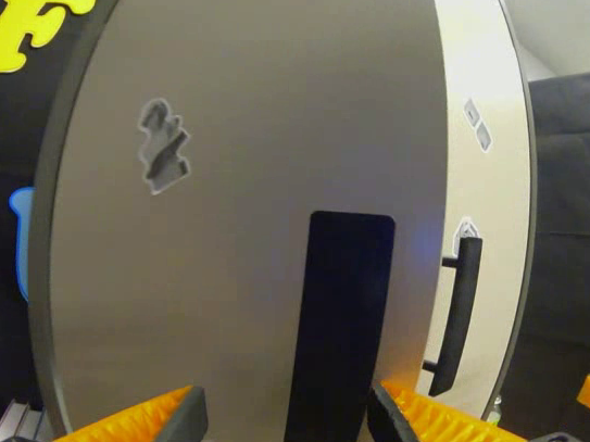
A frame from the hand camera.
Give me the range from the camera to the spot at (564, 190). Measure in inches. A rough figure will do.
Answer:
35 inches
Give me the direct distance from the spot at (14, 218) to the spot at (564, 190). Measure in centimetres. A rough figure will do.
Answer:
152 centimetres
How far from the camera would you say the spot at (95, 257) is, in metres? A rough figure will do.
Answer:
0.16 metres
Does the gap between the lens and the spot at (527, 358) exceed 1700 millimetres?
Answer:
no
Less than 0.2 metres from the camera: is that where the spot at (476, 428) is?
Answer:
yes
